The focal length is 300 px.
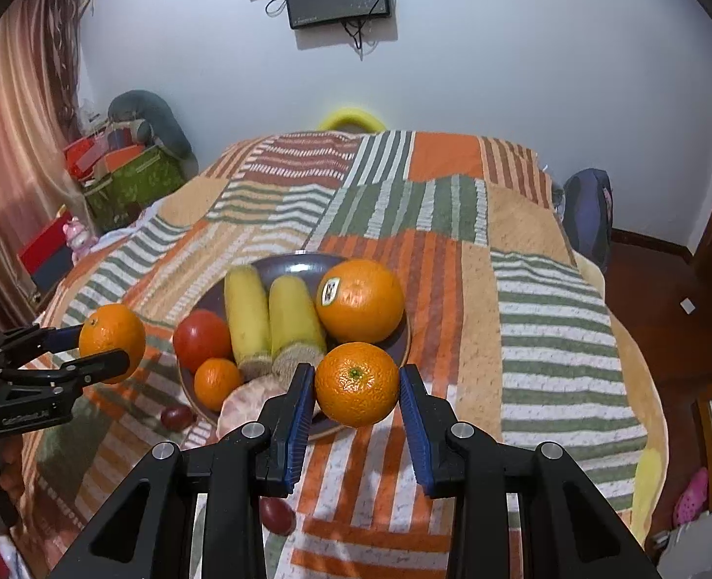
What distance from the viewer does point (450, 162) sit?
41.7cm

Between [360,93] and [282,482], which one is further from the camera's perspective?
[360,93]

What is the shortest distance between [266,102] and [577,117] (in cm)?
138.4

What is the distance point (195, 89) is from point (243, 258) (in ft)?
4.644

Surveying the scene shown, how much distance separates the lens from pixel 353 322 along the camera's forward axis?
0.210 metres

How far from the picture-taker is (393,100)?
3.518 ft

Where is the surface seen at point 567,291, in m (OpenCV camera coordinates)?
(0.211, 0.000, 0.249)

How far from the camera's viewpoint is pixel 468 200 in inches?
13.91

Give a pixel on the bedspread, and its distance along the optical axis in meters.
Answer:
(549, 319), 0.229 meters

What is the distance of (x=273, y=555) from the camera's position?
5.04 inches

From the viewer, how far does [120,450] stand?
169 millimetres

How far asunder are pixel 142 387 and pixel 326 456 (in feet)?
0.604

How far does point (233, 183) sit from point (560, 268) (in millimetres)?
506

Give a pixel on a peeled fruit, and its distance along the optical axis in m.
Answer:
(246, 405), 0.171 m

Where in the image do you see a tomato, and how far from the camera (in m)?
[202, 336], 0.198 m

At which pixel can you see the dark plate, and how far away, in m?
(309, 265), 0.300 m

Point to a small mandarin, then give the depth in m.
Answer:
(216,378), 0.181 m

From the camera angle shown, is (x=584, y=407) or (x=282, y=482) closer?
(x=282, y=482)

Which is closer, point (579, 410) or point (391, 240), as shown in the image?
point (579, 410)

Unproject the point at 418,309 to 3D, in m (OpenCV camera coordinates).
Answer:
(0.054, 0.017, 0.257)

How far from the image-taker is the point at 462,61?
0.884m

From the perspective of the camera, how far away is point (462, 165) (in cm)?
40.8
